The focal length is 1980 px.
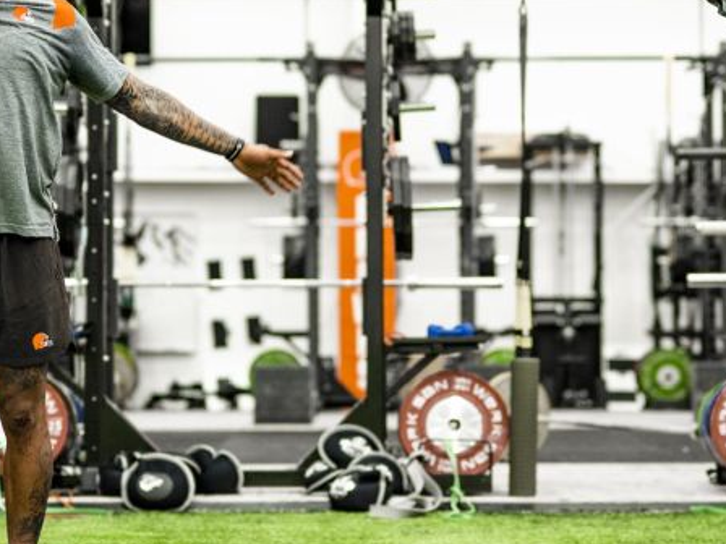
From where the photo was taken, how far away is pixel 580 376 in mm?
11658

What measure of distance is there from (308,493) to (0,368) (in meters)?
2.76

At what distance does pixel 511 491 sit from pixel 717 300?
576cm

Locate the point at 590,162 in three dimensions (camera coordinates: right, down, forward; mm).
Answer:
(1538, -739, 13291)

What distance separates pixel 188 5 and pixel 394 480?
7.97m

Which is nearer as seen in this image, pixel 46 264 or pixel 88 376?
pixel 46 264

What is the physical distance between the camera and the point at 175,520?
5.74 meters

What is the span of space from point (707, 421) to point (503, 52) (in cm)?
731

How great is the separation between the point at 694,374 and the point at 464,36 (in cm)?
364

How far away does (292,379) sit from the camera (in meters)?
10.4

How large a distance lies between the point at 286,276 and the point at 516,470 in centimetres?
487

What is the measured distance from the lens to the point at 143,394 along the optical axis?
13.3m

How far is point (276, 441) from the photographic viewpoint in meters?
9.23

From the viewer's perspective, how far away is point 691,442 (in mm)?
8779

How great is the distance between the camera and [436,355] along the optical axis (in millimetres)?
6481

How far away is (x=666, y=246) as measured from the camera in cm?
1235

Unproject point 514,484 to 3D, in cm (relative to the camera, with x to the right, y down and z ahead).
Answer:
(47, 66, 619)

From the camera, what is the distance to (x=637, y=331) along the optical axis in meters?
13.7

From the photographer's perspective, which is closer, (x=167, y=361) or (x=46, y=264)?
(x=46, y=264)

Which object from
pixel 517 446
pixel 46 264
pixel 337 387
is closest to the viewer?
pixel 46 264

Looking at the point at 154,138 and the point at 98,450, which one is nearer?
the point at 98,450

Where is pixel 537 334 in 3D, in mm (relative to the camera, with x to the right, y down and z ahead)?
(1021, 365, 11569)

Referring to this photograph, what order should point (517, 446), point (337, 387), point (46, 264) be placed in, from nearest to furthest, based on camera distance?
point (46, 264)
point (517, 446)
point (337, 387)
